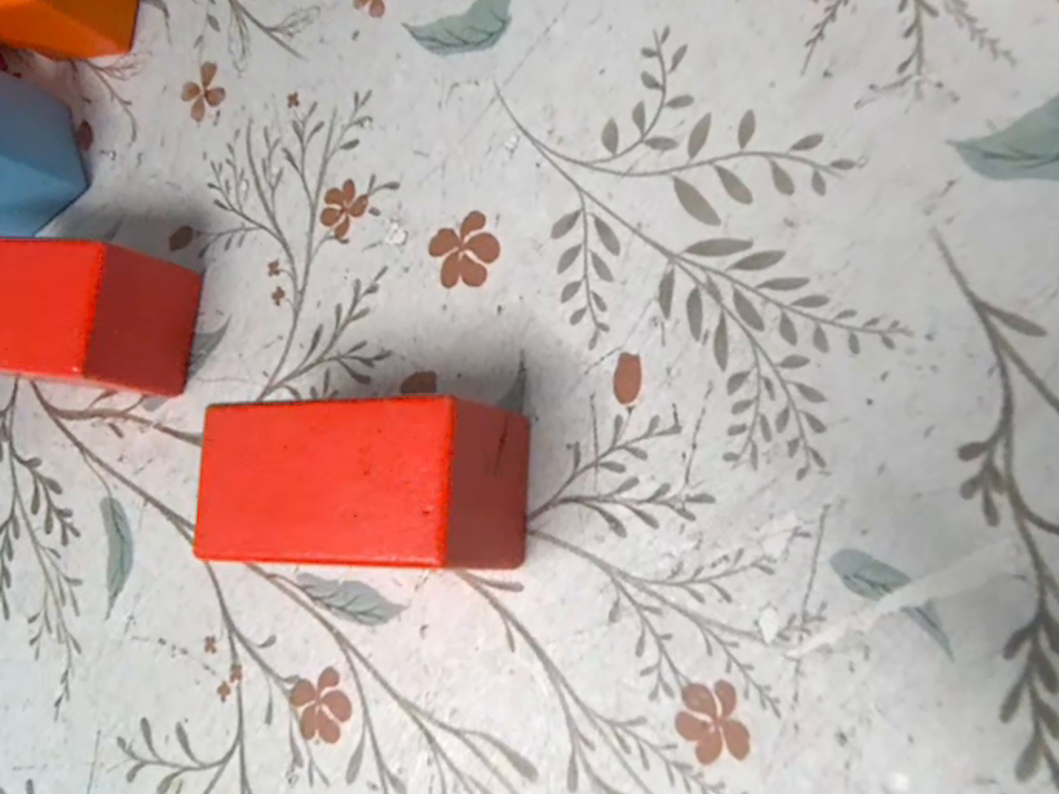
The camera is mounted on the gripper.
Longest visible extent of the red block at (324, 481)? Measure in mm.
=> Approx. 64mm
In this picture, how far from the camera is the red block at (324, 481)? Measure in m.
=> Approx. 0.194m
